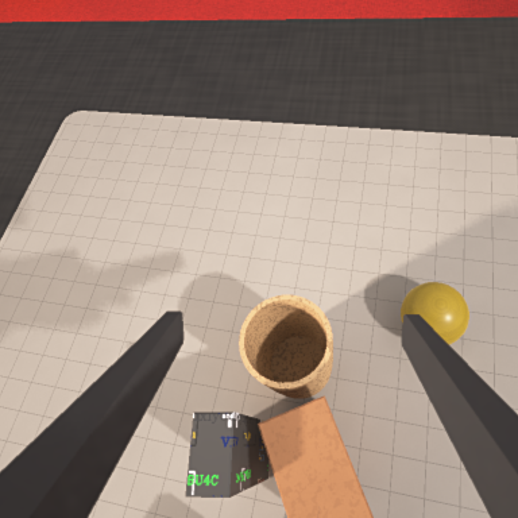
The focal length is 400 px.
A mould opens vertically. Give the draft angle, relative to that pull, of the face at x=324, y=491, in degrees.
90
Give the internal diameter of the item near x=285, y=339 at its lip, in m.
0.041
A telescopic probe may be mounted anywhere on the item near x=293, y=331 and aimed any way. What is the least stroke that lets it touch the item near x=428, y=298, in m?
0.047
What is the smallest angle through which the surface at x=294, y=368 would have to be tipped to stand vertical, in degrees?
90
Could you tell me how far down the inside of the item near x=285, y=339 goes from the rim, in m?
0.070
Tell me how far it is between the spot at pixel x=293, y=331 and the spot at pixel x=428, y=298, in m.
0.086
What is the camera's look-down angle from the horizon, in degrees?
63
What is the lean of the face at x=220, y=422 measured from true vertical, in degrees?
90
